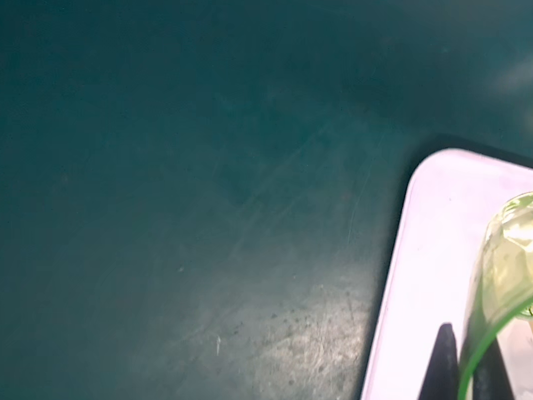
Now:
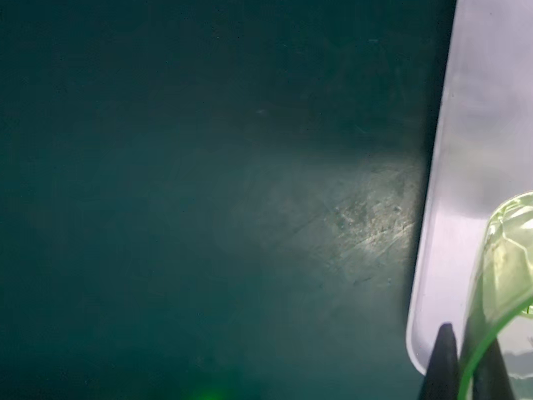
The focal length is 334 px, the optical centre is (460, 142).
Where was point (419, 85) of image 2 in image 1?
[361, 301]
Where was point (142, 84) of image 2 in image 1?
[145, 316]
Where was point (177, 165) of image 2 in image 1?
[157, 380]
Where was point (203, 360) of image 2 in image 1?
out of view
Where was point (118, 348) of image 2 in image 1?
out of view
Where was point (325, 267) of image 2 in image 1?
out of view
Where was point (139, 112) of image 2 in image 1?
[137, 339]
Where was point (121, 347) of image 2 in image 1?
out of view
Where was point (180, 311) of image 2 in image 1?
out of view
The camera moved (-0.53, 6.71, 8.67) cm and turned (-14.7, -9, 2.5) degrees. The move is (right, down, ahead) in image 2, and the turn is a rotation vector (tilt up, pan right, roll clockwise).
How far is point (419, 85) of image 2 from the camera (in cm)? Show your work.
Match in image 1: (361, 301)
Lens distortion: small, but non-square pixels can throw off triangulation
Depth by eye ~ 16.8 cm
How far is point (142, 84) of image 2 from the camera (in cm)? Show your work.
Match in image 1: (145, 316)
Lens distortion: small, but non-square pixels can throw off triangulation
Depth by eye ~ 14.2 cm
